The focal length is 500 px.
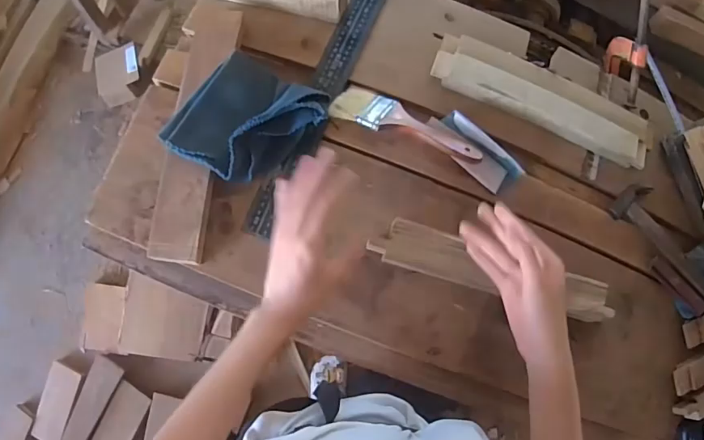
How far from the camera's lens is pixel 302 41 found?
0.64m

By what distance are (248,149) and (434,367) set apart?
330 millimetres

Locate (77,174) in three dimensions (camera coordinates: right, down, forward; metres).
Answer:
(-0.932, -0.169, 1.515)

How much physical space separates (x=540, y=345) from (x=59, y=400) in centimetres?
144.3

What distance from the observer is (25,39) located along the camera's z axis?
1525 millimetres

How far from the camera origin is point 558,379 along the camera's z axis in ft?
1.32

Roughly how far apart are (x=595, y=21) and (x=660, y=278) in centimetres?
57.2

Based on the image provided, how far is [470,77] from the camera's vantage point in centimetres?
59.2

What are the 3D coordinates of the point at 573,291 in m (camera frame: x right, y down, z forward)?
(0.260, 0.080, 0.535)

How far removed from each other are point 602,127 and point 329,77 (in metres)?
0.36

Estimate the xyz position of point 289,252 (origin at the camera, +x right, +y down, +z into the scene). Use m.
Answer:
(-0.061, 0.032, 0.487)

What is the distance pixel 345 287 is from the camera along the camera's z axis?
0.57m

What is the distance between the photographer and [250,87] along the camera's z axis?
0.59 metres

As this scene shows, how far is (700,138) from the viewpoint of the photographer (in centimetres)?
57.9

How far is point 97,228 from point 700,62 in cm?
108.0

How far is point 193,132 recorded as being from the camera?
556 millimetres

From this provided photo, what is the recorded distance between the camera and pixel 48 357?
1.31 meters
